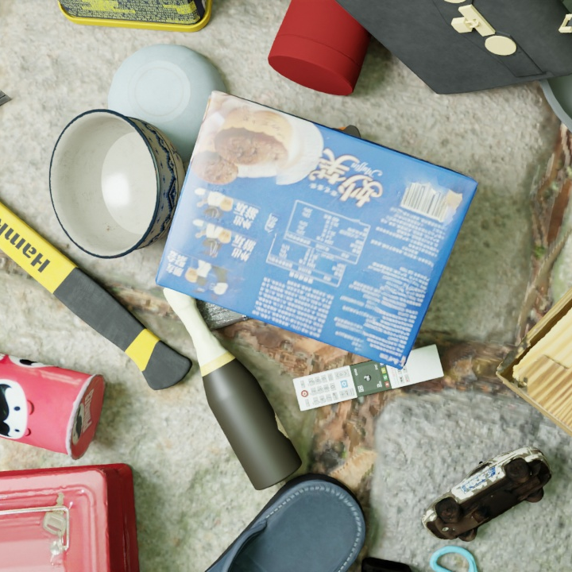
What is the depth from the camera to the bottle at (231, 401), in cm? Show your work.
Edge pixels: (170, 289), (279, 483)
Real size across the line of sight ≈ 18.5 cm
Apparent size = √((279 - 170)² + (483 - 289)²) = 223 px
Focal length ≈ 730 px
Depth = focal length · real size / apparent size = 730 · 18.5 / 223 = 60.6 cm
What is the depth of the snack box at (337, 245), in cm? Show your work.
Edge pixels: (182, 185), (441, 274)
Real size across the line of sight ≈ 21.3 cm
Apparent size = √((441 - 182)² + (274 - 185)²) = 274 px
Depth = focal length · real size / apparent size = 730 · 21.3 / 274 = 56.7 cm
